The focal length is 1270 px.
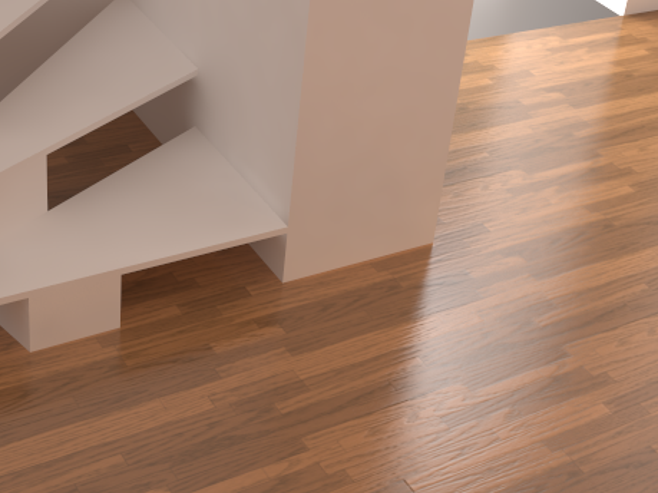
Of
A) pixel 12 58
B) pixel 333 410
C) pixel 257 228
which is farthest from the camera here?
pixel 12 58

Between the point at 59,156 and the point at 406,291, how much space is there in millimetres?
1170

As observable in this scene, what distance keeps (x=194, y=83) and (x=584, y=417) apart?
1.48m

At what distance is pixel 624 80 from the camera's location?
4776 mm

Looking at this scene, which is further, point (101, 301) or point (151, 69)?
point (151, 69)

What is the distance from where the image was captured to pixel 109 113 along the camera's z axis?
3432 mm

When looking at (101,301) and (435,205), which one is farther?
(435,205)

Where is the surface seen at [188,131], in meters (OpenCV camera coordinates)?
(-0.41, -0.34, 3.77)

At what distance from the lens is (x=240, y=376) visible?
10.4ft

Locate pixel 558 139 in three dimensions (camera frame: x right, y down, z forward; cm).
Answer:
(79, -37, 434)

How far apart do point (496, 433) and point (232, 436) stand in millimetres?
629

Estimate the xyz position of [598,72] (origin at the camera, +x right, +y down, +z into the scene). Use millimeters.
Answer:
(1039, -672, 4816)

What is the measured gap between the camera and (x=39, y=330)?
317cm

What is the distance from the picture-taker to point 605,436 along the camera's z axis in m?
3.11

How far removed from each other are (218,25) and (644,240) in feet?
4.74

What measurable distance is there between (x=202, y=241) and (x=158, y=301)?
213 mm

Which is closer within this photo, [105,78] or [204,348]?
[204,348]

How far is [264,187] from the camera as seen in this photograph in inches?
137

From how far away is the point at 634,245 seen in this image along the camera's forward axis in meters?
3.83

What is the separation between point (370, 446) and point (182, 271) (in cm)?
81

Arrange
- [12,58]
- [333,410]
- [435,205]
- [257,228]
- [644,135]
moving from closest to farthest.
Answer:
1. [333,410]
2. [257,228]
3. [435,205]
4. [12,58]
5. [644,135]

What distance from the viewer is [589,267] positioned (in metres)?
3.71

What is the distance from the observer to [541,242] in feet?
12.4
